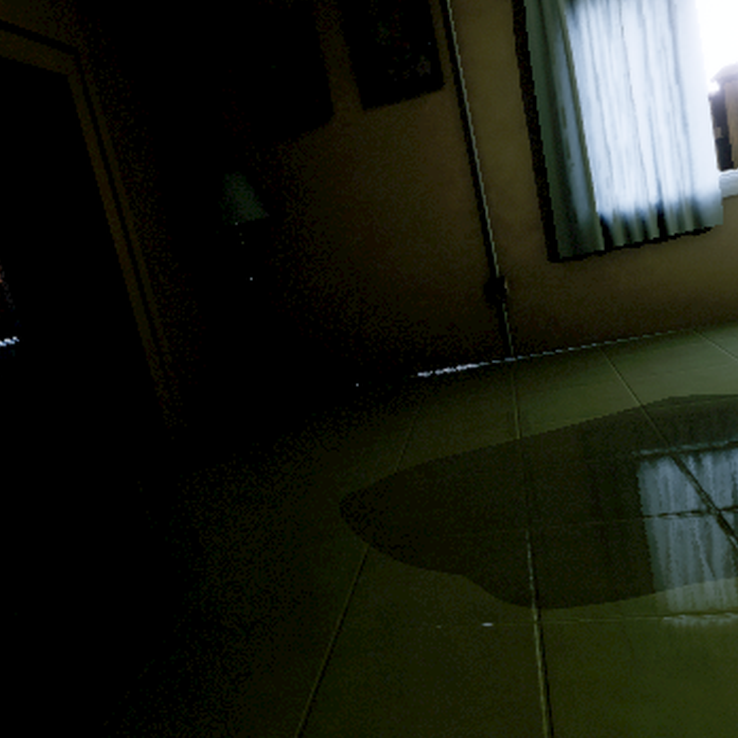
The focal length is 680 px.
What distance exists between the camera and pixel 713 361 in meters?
3.49

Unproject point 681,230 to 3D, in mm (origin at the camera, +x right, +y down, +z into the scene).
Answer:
(1719, -773, 4078)

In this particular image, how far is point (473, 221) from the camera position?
14.1ft

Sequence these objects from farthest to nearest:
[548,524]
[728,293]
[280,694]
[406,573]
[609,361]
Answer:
[728,293], [609,361], [548,524], [406,573], [280,694]

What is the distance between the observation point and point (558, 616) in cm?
169

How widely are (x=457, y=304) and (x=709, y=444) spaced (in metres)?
2.12

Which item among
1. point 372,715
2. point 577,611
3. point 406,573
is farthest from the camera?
point 406,573

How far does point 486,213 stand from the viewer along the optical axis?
167 inches

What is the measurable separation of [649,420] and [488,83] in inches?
90.0

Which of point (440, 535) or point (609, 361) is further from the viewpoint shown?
point (609, 361)

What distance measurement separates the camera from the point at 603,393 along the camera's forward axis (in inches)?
132

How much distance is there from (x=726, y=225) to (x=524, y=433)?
2.01m

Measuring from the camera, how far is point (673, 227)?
13.4 feet

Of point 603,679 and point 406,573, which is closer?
point 603,679

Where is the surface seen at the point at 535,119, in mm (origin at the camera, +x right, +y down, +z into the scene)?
(937, -1440, 4117)

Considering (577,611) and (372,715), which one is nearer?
(372,715)

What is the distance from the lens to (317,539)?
235 cm

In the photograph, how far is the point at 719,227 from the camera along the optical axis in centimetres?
410

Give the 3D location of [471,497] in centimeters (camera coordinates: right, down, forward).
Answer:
(35, 46, 246)

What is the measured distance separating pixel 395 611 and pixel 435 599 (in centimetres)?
12

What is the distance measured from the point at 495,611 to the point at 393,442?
1.55m

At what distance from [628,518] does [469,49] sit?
304 cm

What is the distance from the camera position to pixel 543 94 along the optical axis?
13.2ft
